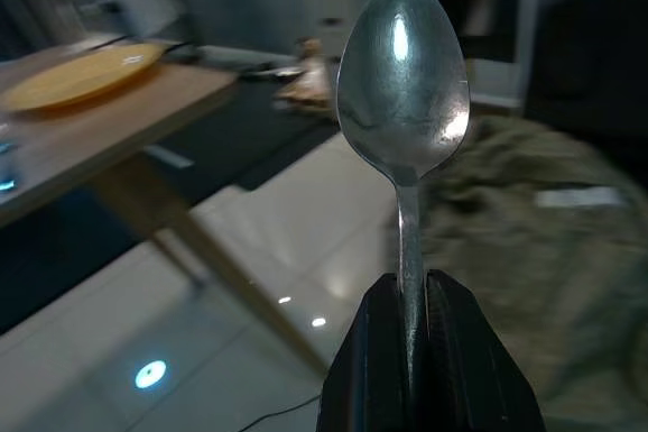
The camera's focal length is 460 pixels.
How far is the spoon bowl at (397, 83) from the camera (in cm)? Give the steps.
Actual span ~ 4.0 cm
Endpoints: (336, 83), (468, 83)
Span in pixels = 468 - 336 = 132 px
Depth = focal length * actual span / span in pixels = 460 * 4.0 / 132 = 13.9 cm
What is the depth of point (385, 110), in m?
0.13
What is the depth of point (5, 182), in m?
0.41
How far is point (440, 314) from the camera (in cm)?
8.6
